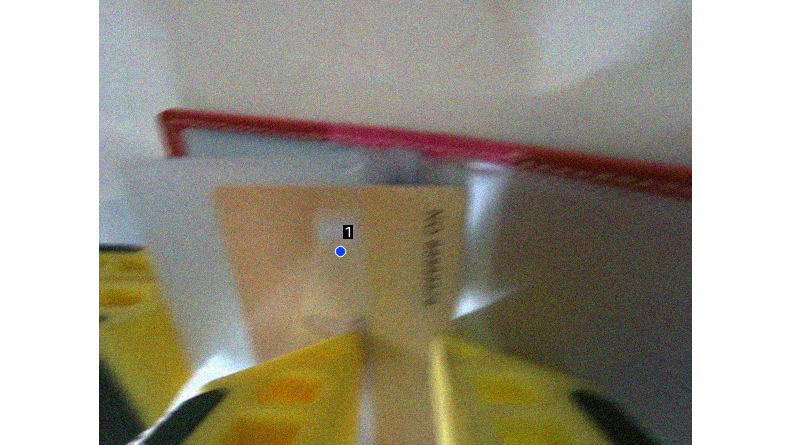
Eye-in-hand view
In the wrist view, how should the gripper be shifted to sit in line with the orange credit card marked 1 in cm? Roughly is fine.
left 1 cm / up 3 cm
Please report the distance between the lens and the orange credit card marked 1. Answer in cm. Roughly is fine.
9 cm
